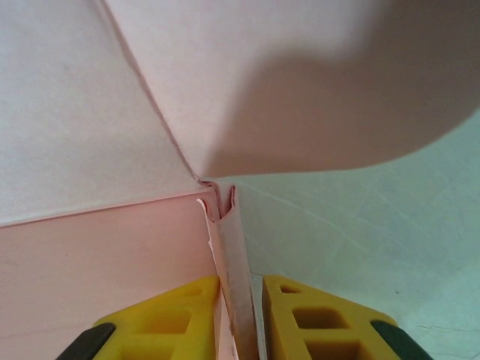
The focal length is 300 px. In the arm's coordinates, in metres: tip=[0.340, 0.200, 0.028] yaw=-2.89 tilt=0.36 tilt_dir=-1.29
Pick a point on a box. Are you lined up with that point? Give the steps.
Box: at (91, 255)
Spot straight below the gripper: (241, 292)
Gap right in the image ≈ -0.055 m
Gap up in the image ≈ 0.006 m
Image right, in the arm's axes = (cos(yaw), sin(yaw)) = (cos(-2.89), sin(-2.89)) = (-0.969, -0.249)
Image up, in the arm's axes = (-sin(yaw), cos(yaw)) = (0.249, -0.969)
Move = gap right × image right + gap up × image up = -0.055 × (-0.969, -0.249) + 0.006 × (0.249, -0.969) = (0.055, 0.008) m
Goal = tip + move = (0.340, 0.200) + (0.055, 0.008) = (0.395, 0.208) m
Length of the move = √(0.055² + 0.008²) = 0.056 m
Lined up (within 0.02 m)? 0.056 ≥ 0.02, so no
